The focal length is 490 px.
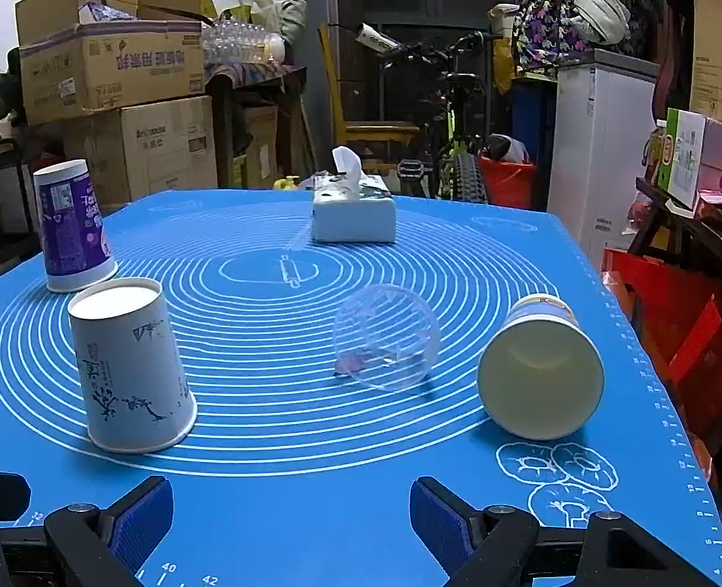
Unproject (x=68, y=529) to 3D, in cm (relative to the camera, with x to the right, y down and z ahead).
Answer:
(-5.4, 4.2, 7.1)

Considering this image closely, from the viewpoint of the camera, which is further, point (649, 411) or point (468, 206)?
point (468, 206)

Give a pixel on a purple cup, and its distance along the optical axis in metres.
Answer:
(72, 237), 0.414 metres

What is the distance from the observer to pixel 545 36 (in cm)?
185.8

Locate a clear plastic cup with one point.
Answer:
[386, 337]

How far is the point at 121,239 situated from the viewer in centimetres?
57.7

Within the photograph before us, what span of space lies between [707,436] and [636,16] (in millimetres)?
1846

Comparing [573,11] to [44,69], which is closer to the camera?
[44,69]

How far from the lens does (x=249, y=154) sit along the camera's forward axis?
5.536 ft

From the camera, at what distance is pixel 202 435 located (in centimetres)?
24.9

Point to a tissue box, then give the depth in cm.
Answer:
[354, 216], 53.3 cm

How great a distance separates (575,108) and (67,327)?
5.604 feet

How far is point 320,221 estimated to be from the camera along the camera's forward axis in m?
0.534

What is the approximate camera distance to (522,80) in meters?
2.114

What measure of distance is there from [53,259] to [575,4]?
80.40 inches

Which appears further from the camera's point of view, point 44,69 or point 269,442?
point 44,69

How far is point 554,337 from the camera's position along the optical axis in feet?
0.771

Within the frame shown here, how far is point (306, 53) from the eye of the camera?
2106mm

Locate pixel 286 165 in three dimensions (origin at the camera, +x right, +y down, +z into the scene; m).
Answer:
(-0.304, -0.555, 2.038)

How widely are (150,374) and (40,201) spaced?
30.0 cm
